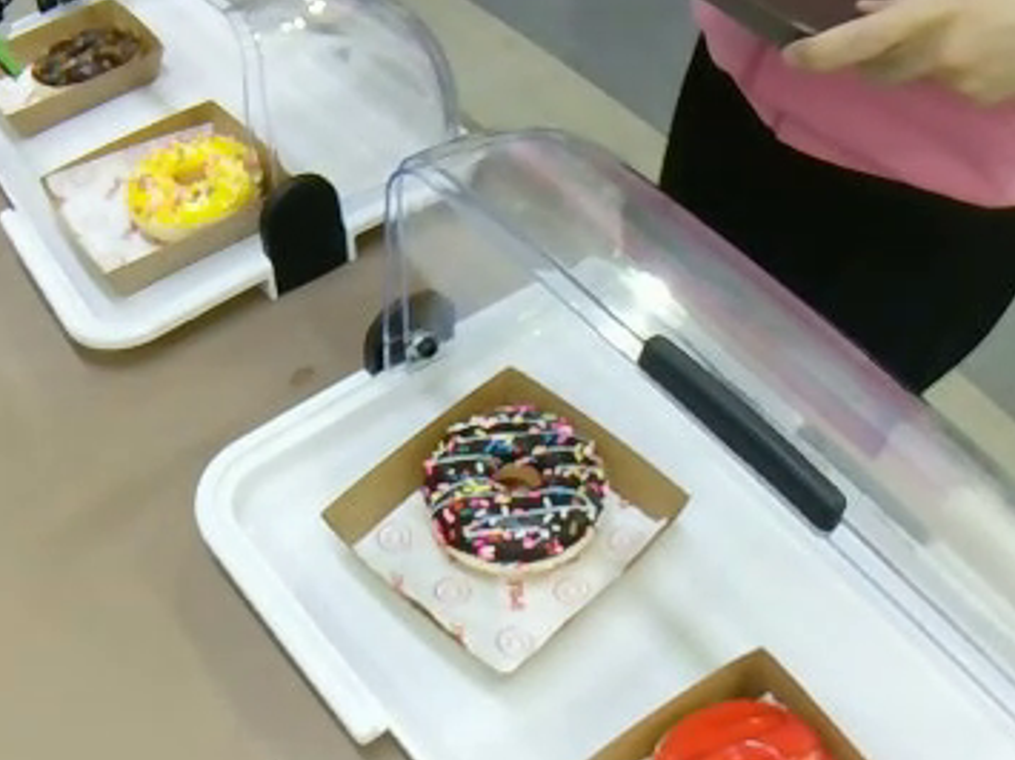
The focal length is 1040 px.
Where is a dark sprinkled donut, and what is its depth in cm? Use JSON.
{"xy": [516, 481], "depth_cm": 52.0}
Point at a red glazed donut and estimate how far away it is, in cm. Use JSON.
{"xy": [750, 744], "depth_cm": 45.2}
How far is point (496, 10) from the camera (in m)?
2.38
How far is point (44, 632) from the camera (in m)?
0.49
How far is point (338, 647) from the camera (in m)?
0.50
